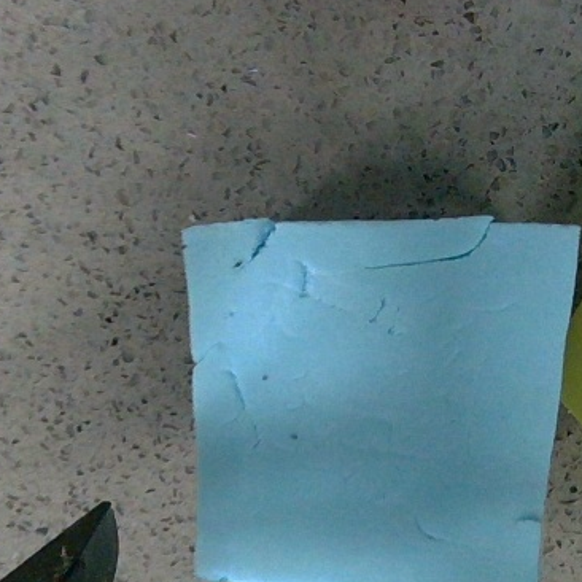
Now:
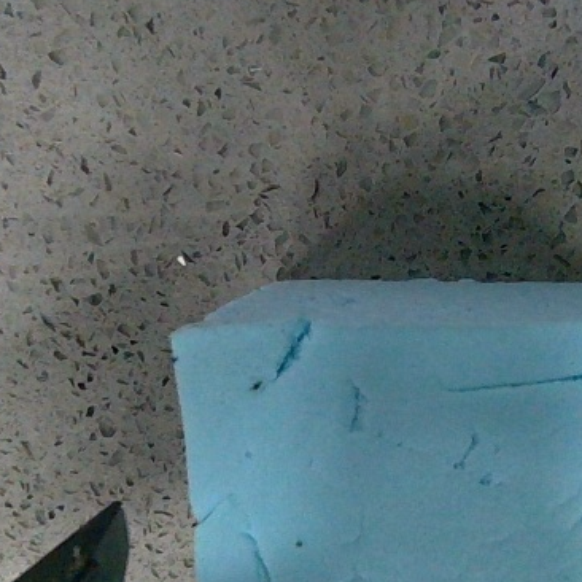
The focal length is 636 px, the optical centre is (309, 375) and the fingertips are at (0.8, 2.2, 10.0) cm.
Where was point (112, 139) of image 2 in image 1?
[140, 122]
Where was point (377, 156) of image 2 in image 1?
[345, 138]
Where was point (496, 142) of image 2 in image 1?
[437, 127]
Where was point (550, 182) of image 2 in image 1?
[479, 158]
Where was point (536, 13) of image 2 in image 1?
[466, 30]
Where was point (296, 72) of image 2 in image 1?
[284, 72]
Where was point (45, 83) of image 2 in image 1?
[90, 79]
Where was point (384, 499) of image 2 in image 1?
[323, 345]
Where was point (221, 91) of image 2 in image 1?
[226, 87]
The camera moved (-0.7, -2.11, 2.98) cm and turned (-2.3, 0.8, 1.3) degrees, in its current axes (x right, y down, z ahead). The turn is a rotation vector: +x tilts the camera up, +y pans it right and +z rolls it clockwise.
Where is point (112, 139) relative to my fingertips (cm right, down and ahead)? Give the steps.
In image 1: (140, 122)
Lens distortion: small
Without the rotation = (140, 122) rotated by (2.3, -0.8, -1.3) degrees = (121, 95)
Shift in y = 95 - 139 = -44 px
Pixels from centre = 95 - 375 = -280 px
Depth = (focal length * move down - pixels from centre * move ahead) / shift = (636 * (-2.11) - (-280) * 2.98) / (-44) = (-1341.96 - (-834.4)) / (-44) = -507.56 / (-44) = 11.5 cm
Right of the camera = (x - centre x) * depth / focal length = (112 - 309) * 11.5 / 636 = -3.6 cm
Down from the camera = (y - centre y) * depth / focal length = (139 - 375) * 11.5 / 636 = -4.3 cm
Offset = (right, down, depth) - fingertips = (-3.6, -4.3, 11.5) - (0.8, 2.2, 10.0) = (-4.4, -6.5, 1.5) cm
If I closed now, would that point be between the fingertips? no
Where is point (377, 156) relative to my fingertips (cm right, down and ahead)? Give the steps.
In image 1: (345, 138)
Lens distortion: small
Without the rotation = (345, 138) rotated by (2.3, -0.8, -1.3) degrees = (331, 108)
Shift in y = 108 - 156 = -48 px
Pixels from centre = 108 - 375 = -267 px
Depth = (focal length * move down - pixels from centre * move ahead) / shift = (636 * (-2.11) - (-267) * 2.98) / (-48) = (-1341.96 - (-795.66)) / (-48) = -546.3 / (-48) = 11.4 cm
Right of the camera = (x - centre x) * depth / focal length = (377 - 309) * 11.4 / 636 = 1.2 cm
Down from the camera = (y - centre y) * depth / focal length = (156 - 375) * 11.4 / 636 = -3.9 cm
Offset = (right, down, depth) - fingertips = (1.2, -3.9, 11.4) - (0.8, 2.2, 10.0) = (0.4, -6.1, 1.4) cm
If I closed now, would that point be between the fingertips? no
